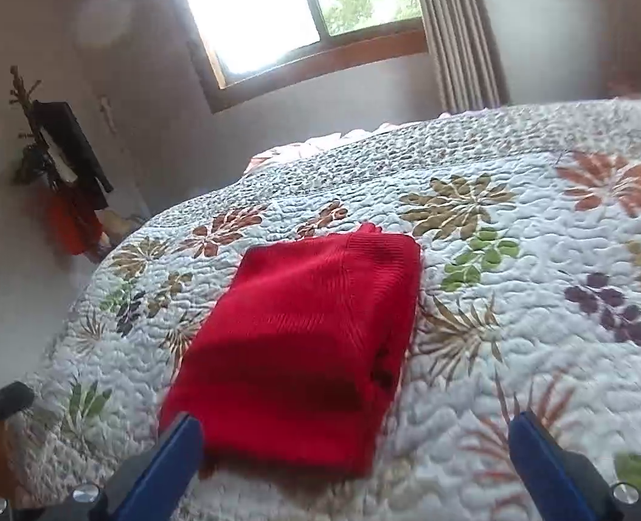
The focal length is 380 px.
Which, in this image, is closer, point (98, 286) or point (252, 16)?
point (98, 286)

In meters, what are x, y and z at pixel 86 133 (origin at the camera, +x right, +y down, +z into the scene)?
(-1.716, -0.986, 2.236)

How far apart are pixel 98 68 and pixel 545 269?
10.100 feet

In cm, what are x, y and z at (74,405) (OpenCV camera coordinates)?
(-33.6, 17.6, 39.2)

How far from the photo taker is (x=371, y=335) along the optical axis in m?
0.29

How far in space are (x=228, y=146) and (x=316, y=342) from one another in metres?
2.38

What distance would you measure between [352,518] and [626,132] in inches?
23.17

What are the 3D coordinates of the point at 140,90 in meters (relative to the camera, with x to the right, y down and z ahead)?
(-1.306, -1.259, 2.267)

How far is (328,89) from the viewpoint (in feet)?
6.71

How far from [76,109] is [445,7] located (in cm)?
244.1

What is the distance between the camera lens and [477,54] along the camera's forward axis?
60.66 inches

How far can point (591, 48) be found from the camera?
1348 millimetres

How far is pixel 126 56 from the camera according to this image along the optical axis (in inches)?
83.21

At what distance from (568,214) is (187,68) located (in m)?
2.48

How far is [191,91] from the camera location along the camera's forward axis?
223.5cm

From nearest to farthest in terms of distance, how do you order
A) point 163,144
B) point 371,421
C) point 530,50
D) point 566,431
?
point 566,431
point 371,421
point 530,50
point 163,144

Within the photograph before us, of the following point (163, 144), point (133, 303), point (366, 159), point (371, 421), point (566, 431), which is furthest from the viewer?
point (163, 144)

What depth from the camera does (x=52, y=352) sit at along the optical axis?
54.7cm

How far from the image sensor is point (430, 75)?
1824 mm

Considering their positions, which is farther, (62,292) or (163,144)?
(163,144)

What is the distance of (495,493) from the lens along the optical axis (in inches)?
6.87

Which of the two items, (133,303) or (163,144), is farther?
(163,144)

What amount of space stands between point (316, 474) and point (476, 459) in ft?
0.39
